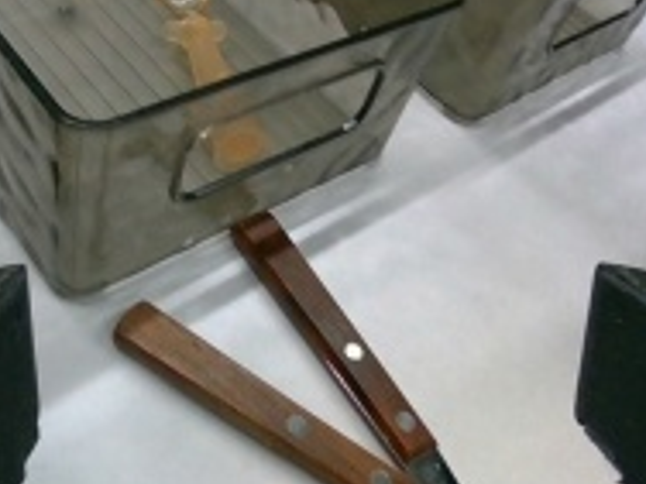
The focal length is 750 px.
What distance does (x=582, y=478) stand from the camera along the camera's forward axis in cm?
24.2

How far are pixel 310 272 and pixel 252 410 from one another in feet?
0.184

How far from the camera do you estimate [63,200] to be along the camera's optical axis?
0.637 ft

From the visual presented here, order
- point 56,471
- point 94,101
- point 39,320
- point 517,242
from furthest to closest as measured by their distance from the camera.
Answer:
point 517,242
point 94,101
point 39,320
point 56,471

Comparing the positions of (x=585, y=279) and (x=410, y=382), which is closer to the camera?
(x=410, y=382)

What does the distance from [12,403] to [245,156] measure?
0.608ft

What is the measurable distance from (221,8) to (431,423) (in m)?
0.210

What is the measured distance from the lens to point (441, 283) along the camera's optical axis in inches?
10.95

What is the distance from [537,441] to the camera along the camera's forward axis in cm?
24.6

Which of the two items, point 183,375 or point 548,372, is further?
point 548,372

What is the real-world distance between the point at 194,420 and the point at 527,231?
16.2 centimetres

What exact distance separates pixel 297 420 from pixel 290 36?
0.592ft

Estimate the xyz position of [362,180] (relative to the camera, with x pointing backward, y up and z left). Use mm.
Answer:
(-301, 24, -15)

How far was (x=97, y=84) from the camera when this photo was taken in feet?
0.946

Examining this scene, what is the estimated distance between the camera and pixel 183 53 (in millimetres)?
315

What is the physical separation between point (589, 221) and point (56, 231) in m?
0.221

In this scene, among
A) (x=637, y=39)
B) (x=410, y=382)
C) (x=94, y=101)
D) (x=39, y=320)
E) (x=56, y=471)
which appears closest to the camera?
(x=56, y=471)

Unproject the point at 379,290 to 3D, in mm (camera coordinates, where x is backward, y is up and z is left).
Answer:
(-267, -17, -19)

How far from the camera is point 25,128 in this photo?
19.2 cm

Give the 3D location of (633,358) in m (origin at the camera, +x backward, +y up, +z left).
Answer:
(-0.091, -0.014, -0.036)

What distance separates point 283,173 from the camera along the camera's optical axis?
25.9 cm

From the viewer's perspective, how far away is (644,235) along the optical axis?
0.329m

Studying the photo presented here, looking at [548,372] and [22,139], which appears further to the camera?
[548,372]
